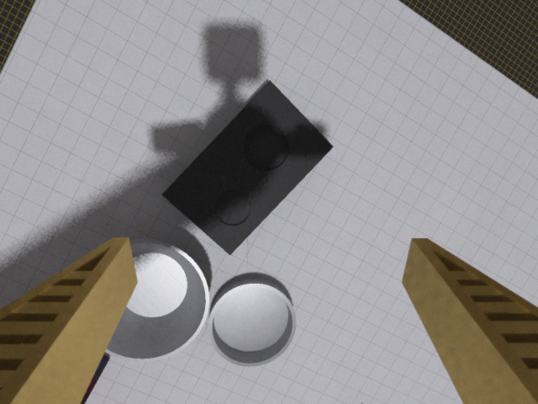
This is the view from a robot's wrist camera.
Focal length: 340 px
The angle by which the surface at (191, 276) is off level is 56°.
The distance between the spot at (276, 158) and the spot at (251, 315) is 6.2 inches.
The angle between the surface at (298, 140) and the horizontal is 0°.
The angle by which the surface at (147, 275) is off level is 0°.
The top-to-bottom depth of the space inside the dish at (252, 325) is 0.7 inches.
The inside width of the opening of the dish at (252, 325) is 3.0 inches.
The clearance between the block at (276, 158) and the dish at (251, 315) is 1.3 inches.
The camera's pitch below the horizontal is 79°.
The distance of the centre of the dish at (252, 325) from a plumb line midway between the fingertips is 5.2 inches.
